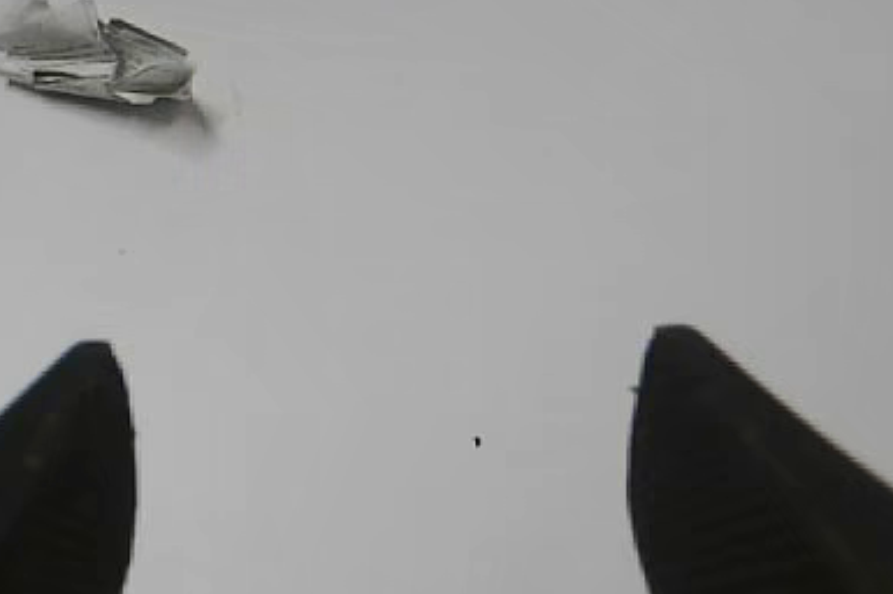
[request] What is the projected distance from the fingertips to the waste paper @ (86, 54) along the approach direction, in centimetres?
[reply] Approximately 32.5 centimetres
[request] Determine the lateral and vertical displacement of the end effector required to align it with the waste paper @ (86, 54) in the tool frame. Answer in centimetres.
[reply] 11.0 centimetres left; 6.3 centimetres down
